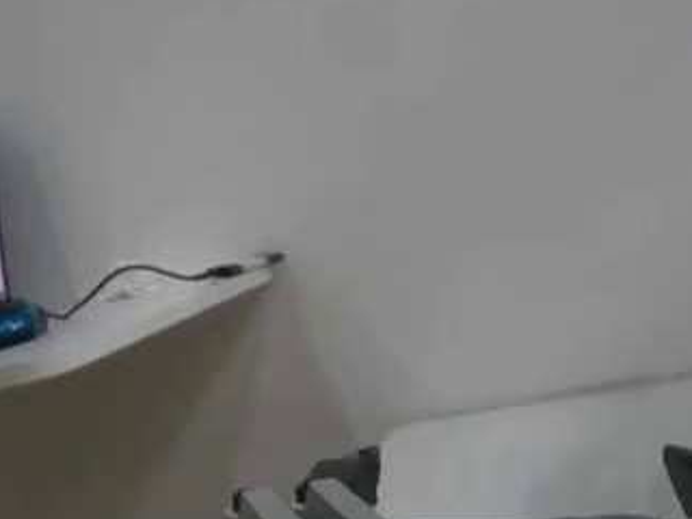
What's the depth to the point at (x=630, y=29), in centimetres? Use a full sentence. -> From where the picture was taken, the point at (x=630, y=29) is about 67.0 centimetres away.
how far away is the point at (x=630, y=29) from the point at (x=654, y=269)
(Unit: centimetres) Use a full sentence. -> distance from the point at (x=654, y=269) to the point at (x=630, y=29) is roughly 24.2 centimetres
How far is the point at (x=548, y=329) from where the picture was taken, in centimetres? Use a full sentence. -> The point at (x=548, y=329) appears at a camera distance of 74.1 centimetres.
